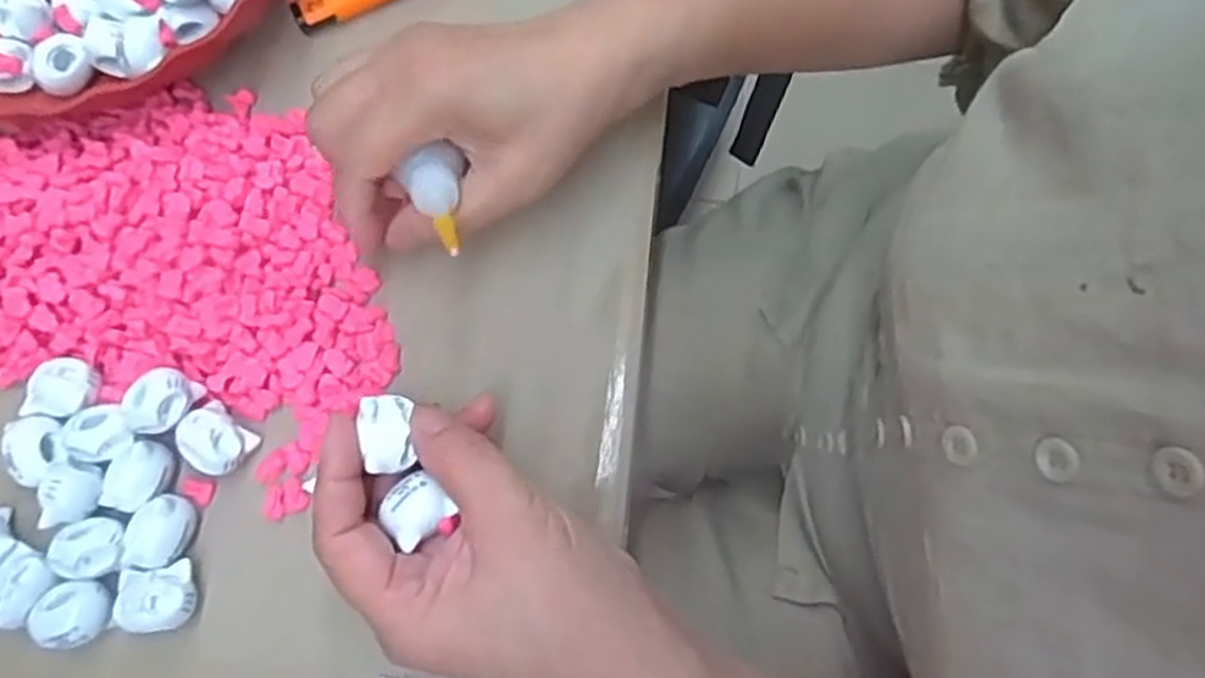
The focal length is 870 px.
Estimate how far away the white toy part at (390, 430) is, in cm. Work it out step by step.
Edges: (386, 394), (386, 476)
Physical size: about 2.7 cm
Size in pixels = 476 - 394 = 82 px
Depth = focal length * physical size / size in pixels = 870 * 2.7 / 82 = 28.6 cm
